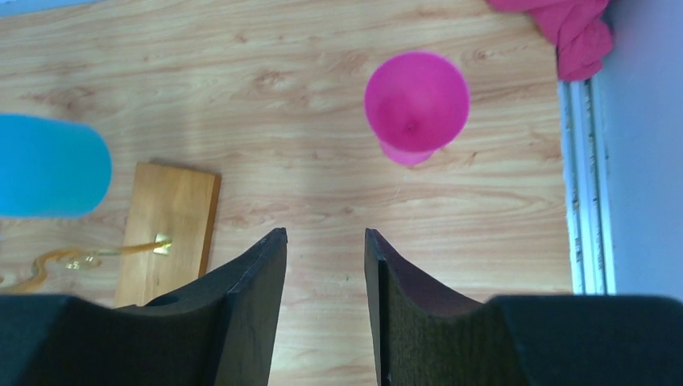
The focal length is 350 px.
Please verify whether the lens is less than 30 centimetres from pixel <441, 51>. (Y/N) N.
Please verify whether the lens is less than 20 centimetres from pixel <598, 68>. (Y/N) N.
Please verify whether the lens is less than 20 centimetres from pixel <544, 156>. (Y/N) N.
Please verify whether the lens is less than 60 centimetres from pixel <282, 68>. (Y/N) Y.
